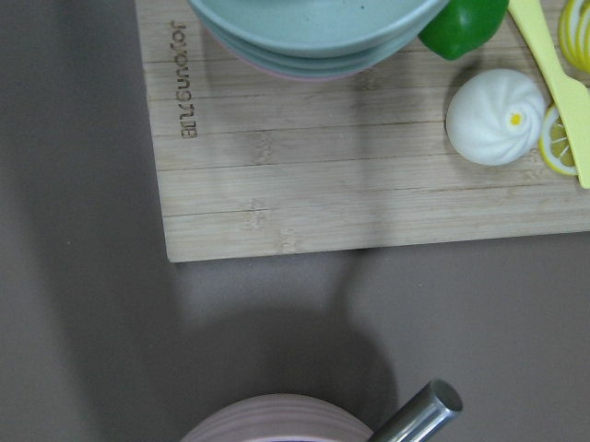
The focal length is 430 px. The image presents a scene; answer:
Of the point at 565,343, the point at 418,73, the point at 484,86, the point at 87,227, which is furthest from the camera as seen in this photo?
the point at 565,343

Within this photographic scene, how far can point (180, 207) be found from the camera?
28.6 centimetres

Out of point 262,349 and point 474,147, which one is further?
point 262,349

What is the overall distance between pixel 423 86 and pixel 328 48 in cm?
14.3

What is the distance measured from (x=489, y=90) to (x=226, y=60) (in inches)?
6.38

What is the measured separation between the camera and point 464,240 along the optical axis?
0.323 meters

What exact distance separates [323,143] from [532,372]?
0.260 metres

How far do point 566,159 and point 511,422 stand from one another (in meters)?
0.223

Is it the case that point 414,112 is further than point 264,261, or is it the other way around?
point 264,261

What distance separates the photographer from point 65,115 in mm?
284

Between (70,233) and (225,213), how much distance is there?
112 mm

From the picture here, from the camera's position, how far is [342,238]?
300mm

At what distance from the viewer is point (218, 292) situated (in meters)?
0.317

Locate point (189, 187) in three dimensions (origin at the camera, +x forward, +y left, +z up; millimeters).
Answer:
(284, 71, 22)

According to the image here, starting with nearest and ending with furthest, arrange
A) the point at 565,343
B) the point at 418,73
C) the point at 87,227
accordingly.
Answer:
the point at 418,73 → the point at 87,227 → the point at 565,343

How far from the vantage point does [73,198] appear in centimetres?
29.5

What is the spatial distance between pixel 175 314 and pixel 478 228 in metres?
0.231

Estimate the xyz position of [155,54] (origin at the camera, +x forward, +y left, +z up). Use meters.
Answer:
(0.265, 0.088, 0.103)

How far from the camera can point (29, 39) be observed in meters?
0.272

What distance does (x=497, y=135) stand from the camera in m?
0.258

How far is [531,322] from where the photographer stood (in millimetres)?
342

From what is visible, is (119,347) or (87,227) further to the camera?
(119,347)

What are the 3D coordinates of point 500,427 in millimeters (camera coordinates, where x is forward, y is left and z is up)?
(360, -173, -177)
